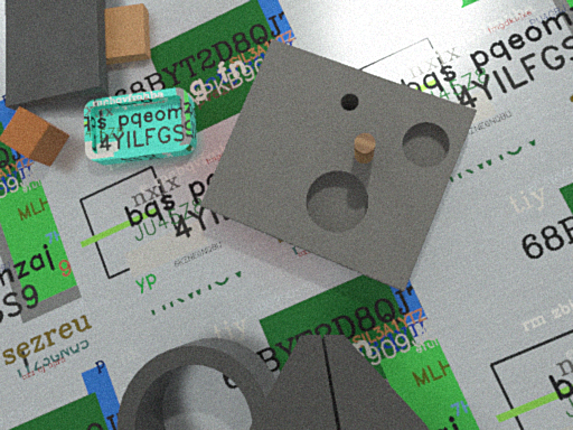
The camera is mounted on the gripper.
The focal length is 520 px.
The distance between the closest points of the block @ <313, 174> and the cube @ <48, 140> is 13.0 cm.
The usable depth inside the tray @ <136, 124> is 0.8 cm.
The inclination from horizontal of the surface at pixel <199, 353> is 0 degrees.
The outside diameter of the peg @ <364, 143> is 1.3 cm.
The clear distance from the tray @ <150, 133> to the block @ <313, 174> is 3.0 cm.
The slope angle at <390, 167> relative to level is 0 degrees.
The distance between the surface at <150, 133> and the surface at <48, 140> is 7.6 cm.
